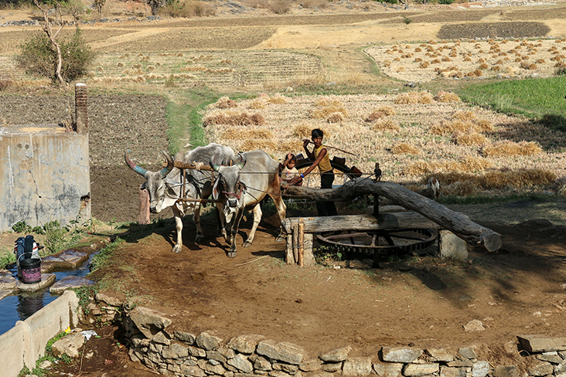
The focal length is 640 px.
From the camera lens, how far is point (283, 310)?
996 cm

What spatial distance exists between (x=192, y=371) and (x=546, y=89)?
115ft

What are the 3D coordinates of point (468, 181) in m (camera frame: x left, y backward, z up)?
(-5.72, -19.99, 0.20)

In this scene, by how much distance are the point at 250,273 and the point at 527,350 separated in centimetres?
474

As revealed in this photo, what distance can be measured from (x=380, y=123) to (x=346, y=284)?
64.9 ft

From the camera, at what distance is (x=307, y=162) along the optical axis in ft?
45.1

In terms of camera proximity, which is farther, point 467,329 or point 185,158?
point 185,158

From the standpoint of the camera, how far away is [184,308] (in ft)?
32.5

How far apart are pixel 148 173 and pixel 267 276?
10.6 feet

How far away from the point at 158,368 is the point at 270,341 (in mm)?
1853

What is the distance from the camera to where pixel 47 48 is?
4035 cm

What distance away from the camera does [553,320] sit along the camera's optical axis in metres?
9.52

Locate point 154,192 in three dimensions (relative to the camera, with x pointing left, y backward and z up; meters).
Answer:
(2.49, -12.40, -0.08)

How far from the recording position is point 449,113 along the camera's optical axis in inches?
1299

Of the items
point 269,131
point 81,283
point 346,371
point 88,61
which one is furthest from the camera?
point 88,61

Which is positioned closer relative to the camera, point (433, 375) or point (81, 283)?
point (433, 375)

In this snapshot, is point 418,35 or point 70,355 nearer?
point 70,355

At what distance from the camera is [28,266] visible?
36.7 ft

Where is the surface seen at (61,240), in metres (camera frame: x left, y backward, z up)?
(5.19, -14.97, -1.22)

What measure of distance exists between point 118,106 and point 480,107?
19.2 meters

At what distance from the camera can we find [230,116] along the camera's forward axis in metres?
31.9

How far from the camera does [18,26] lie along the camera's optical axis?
74.8 m

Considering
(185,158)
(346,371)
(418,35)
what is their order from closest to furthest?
1. (346,371)
2. (185,158)
3. (418,35)
